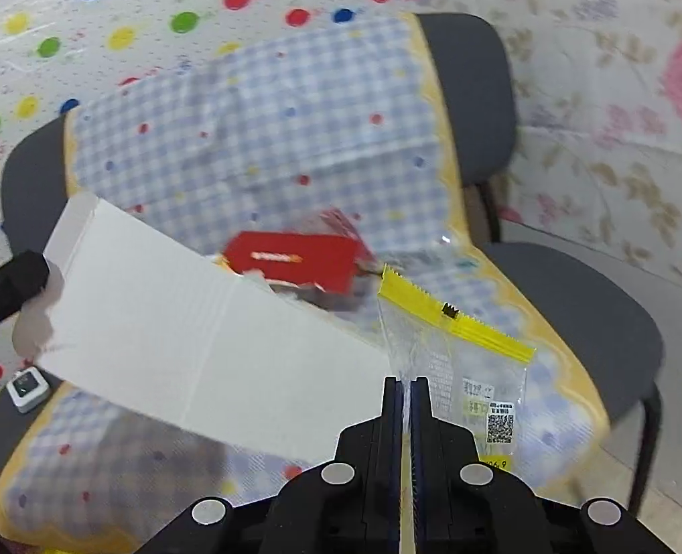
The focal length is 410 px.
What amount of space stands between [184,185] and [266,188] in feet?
0.389

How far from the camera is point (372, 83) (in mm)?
529

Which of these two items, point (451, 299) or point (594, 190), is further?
point (594, 190)

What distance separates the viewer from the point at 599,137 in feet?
1.574

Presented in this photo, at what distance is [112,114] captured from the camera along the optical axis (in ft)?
1.738

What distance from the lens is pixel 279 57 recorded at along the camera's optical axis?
53.1cm

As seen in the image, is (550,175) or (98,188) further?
(550,175)

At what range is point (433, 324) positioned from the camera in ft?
0.481

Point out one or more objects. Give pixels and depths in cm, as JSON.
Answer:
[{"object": "yellow zip strip", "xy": [456, 326], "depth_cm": 15.0}, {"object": "broad white sheet", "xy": [212, 333], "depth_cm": 17.4}]

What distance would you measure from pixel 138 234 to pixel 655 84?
0.558 m

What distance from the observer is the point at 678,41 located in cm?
30.3

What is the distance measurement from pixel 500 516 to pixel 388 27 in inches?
24.24

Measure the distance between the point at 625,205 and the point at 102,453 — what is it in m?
0.693

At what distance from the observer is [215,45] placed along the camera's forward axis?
0.667 meters

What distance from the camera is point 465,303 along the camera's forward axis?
41.8cm

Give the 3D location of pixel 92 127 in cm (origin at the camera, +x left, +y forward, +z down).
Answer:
(39.6, 53.3, -23.1)

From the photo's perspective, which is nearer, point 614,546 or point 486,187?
point 614,546

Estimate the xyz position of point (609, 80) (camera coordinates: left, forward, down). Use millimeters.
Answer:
(-350, 427, -274)
